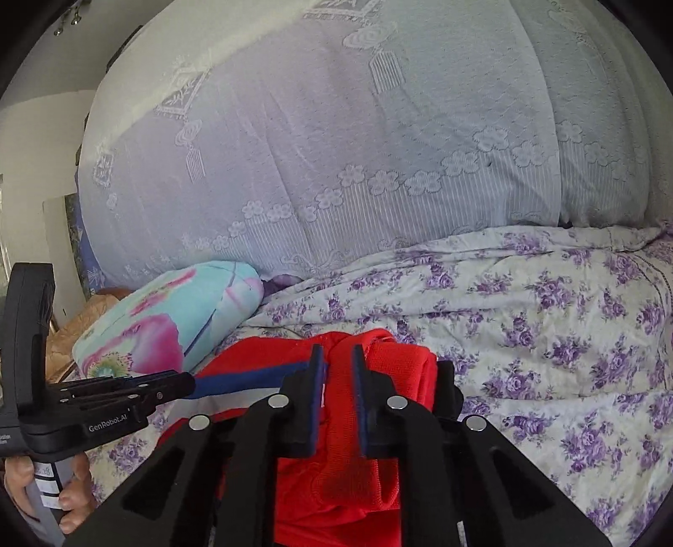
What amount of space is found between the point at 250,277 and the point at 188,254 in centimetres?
22.4

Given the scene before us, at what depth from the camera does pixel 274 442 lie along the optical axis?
6.4 cm

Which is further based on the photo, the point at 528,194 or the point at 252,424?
the point at 528,194

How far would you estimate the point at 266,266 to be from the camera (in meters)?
0.542

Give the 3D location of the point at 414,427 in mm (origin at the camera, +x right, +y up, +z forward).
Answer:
(22, -41, 65)

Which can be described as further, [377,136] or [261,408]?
[377,136]

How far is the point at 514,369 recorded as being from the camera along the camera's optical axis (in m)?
0.245

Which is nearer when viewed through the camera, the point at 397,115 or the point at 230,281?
the point at 397,115

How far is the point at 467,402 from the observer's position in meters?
0.243

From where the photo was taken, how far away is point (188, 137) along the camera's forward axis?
1.481ft

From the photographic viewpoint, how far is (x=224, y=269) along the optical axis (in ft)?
1.652

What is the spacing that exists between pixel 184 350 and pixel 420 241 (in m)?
0.414

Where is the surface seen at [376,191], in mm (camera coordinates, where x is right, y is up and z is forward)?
(58, 147, 377)

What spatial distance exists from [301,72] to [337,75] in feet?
0.239

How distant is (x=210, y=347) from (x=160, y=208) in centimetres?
42.5

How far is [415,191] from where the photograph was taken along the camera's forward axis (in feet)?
1.135

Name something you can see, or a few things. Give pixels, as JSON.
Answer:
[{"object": "pants", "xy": [343, 435]}]

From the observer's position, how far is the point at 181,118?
43.5cm
